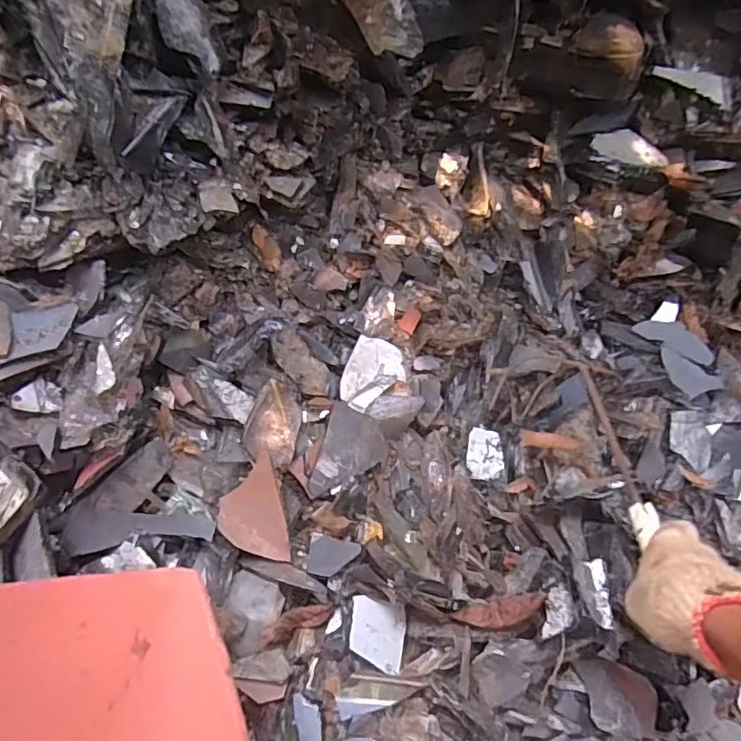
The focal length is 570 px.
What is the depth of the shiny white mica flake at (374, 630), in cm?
57.6
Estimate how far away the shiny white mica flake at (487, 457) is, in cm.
71.7
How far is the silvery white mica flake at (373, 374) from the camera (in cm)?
69.5
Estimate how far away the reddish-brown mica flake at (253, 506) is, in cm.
59.9
